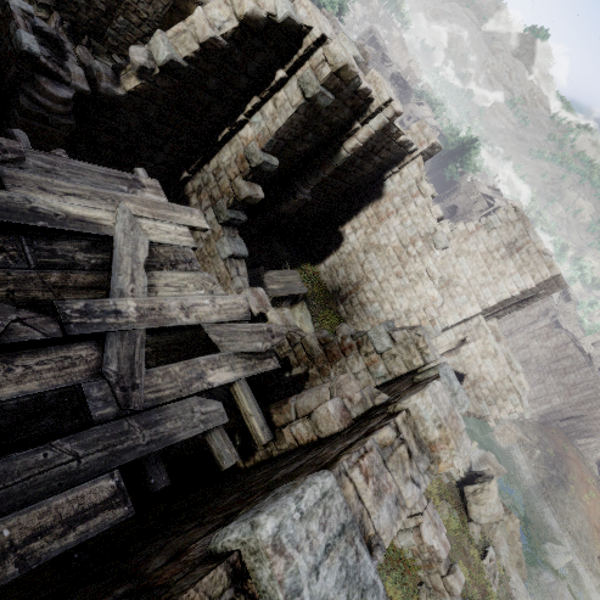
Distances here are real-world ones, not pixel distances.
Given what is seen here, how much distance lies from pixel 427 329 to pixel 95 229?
1605cm

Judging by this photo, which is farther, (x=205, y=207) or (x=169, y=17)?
(x=169, y=17)

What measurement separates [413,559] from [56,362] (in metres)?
14.7

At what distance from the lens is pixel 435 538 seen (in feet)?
43.7

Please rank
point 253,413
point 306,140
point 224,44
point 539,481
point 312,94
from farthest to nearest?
point 539,481
point 306,140
point 312,94
point 224,44
point 253,413

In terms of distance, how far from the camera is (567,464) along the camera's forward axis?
40570 millimetres

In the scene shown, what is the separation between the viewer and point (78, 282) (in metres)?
4.03

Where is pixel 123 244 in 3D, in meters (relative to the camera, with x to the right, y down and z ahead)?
(-1.96, -0.62, 4.59)

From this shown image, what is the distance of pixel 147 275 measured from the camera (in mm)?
4690

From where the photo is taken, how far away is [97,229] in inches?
176

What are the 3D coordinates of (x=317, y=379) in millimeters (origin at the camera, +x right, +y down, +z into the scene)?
(518, 2220, 10788)

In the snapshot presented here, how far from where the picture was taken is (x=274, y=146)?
1184 cm

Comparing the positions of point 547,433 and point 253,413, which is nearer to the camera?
point 253,413

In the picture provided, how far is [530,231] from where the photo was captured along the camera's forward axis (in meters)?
19.6

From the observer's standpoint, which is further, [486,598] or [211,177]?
[486,598]

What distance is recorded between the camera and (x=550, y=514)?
114ft

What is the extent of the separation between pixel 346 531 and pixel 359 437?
127 centimetres

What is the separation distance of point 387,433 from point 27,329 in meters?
3.07

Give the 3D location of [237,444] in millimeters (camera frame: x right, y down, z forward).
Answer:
(-879, 2114, 5677)

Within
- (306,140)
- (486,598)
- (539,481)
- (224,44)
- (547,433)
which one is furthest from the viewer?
(547,433)

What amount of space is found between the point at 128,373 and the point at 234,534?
93.1 inches

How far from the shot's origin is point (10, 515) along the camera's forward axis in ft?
8.60

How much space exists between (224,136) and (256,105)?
4.48 feet
